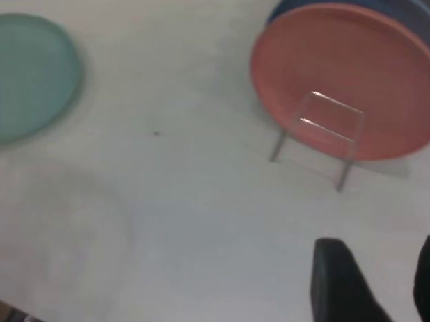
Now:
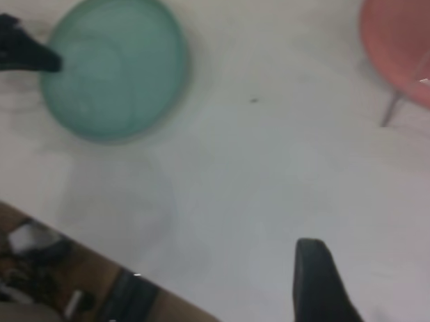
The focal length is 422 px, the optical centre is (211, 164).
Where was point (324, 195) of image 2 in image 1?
[221, 223]
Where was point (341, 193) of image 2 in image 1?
[237, 222]
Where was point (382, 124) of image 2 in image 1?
[271, 159]
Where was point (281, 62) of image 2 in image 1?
[182, 100]
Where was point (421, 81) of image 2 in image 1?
[303, 120]
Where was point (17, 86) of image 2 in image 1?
out of view
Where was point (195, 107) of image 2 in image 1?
[97, 138]
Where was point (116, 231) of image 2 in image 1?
[4, 268]
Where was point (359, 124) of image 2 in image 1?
[252, 158]
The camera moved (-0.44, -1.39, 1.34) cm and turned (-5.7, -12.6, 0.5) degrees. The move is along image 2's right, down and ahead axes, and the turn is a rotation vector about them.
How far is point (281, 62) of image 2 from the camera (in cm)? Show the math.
Match in image 1: (182, 100)
Lens distortion: small
Corrected for the turn = (182, 100) rotated by (5.7, 12.6, -0.5) degrees = (275, 55)
Shift in y = 55 - 62 = -7 px, too small to triangulate
Depth by eye ~ 52.3 cm
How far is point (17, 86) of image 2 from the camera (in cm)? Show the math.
Match in image 1: out of view, so can't triangulate
Depth by eye ~ 60.6 cm
